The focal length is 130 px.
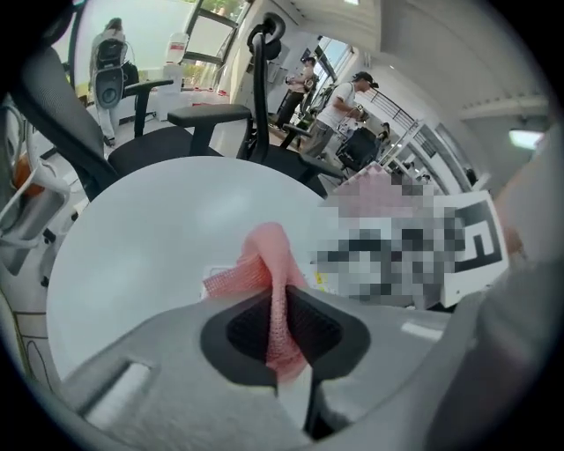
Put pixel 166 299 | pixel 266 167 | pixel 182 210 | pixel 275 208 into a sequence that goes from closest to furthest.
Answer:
pixel 166 299
pixel 182 210
pixel 275 208
pixel 266 167

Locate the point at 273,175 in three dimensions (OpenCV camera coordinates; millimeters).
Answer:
(-16, -100, 270)

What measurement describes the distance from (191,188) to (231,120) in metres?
0.258

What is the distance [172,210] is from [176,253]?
0.055 m

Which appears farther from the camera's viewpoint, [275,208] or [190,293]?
[275,208]

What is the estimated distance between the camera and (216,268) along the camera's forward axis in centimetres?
12.4

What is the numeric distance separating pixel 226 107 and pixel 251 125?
353 mm

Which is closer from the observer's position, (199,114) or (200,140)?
(199,114)

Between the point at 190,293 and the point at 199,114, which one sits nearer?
the point at 190,293

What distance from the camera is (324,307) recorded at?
2.59 inches

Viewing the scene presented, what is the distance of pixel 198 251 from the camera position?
125mm

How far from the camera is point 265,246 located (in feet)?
0.359

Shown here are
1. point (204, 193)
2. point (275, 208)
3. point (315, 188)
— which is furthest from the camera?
point (315, 188)

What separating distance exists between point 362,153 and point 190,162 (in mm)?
2587

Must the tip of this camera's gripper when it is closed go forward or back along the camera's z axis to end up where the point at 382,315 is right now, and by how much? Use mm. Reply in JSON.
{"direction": "back", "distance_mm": 66}

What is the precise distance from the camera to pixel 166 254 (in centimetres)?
10.8

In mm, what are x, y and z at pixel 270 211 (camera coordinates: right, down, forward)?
(-18, -18, 207)

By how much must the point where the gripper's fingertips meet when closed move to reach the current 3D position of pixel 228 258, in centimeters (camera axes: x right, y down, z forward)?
(-6.5, -1.5, 2.7)

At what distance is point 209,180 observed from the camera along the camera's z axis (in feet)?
0.610

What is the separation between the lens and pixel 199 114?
0.716ft

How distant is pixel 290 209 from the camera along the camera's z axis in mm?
232

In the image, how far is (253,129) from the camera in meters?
0.611

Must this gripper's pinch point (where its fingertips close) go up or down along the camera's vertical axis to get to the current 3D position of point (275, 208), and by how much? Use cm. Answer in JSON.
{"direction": "up", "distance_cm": 7.8}

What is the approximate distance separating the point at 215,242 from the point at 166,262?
5.6 cm

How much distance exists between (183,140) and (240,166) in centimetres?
58.9

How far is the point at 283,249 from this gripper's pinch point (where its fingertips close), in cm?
3.1

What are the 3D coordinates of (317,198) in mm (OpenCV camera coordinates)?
(83, -56, 295)
